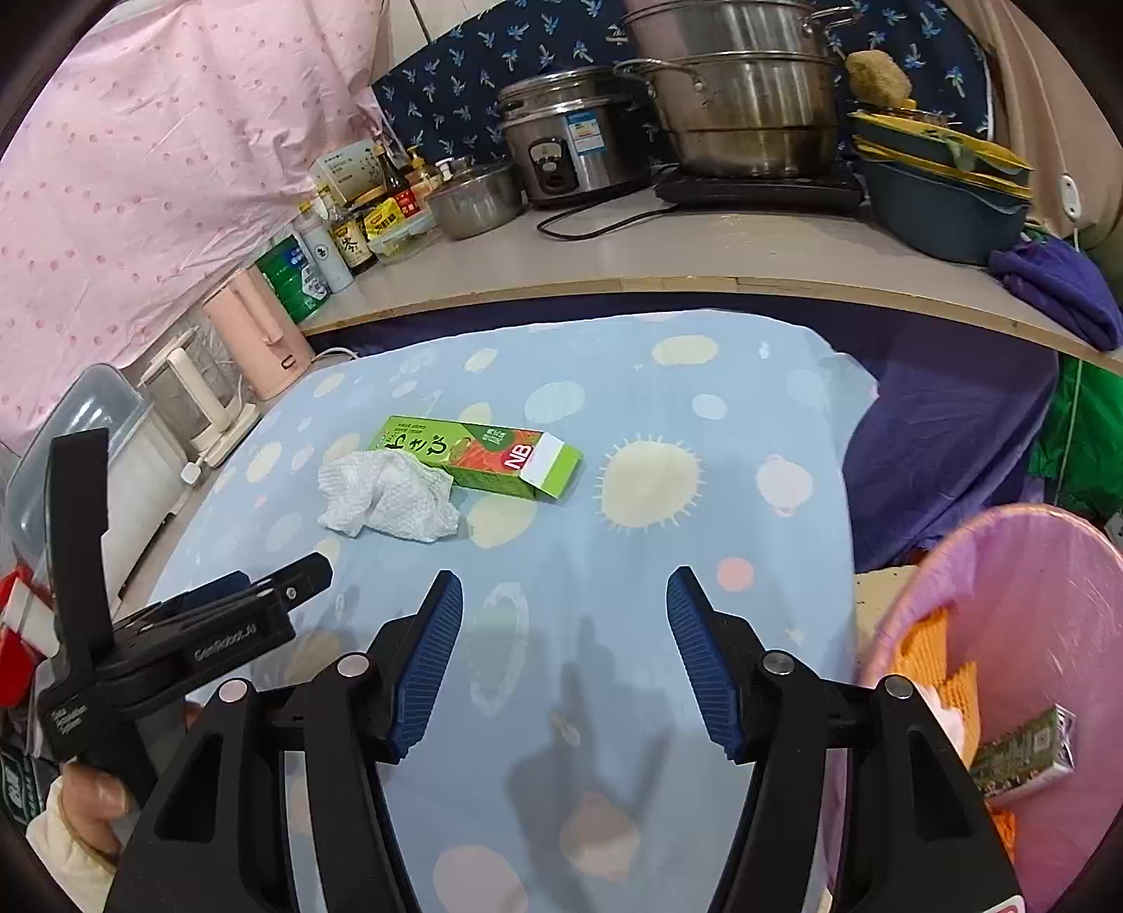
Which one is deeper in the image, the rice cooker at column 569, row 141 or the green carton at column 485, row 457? The rice cooker lies farther out.
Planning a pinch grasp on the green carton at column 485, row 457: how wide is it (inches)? The green carton at column 485, row 457: about 1.7 in.
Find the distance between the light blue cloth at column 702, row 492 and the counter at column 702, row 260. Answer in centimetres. Best guess: 26.3 cm.
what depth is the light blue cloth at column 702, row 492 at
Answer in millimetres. Roughly 237 mm.
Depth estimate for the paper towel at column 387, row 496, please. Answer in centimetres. It's 27.2 cm away.
